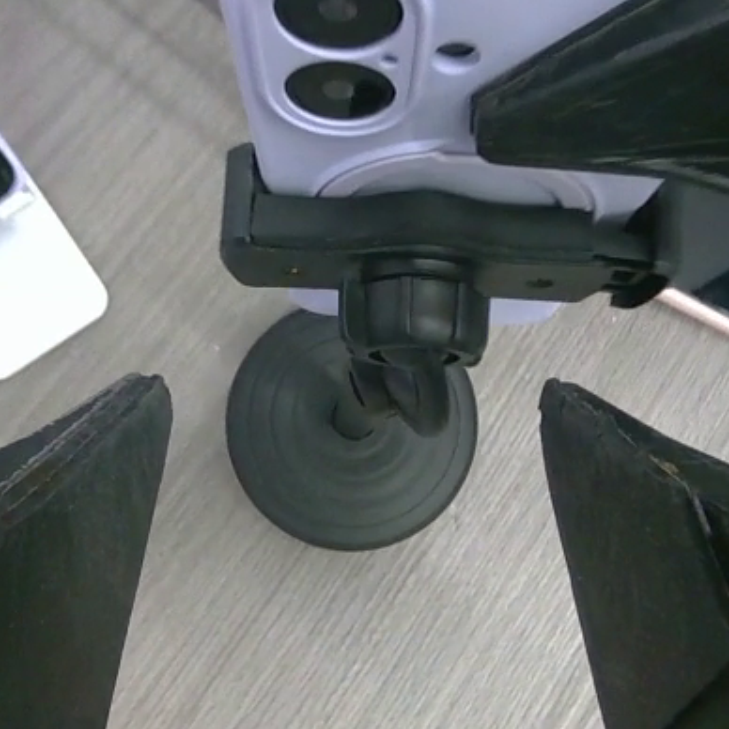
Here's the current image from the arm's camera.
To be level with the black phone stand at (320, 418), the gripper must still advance 0.09 metres.
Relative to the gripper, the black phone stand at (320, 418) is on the left.
